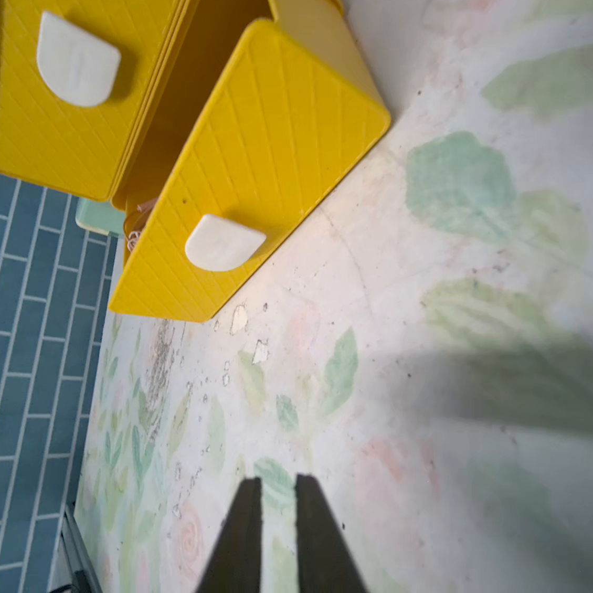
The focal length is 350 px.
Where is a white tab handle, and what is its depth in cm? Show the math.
Pixel: (77, 60)
Endpoints: (55, 94), (87, 32)
Size in pixels = √((87 - 55)² + (94 - 32)²) = 70 px
Actual size ≈ 3.5 cm
Depth = focal length · actual size / size in pixels = 350 · 3.5 / 70 = 17.5 cm
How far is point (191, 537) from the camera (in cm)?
22.9
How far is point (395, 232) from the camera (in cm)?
14.2
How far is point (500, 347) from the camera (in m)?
0.104
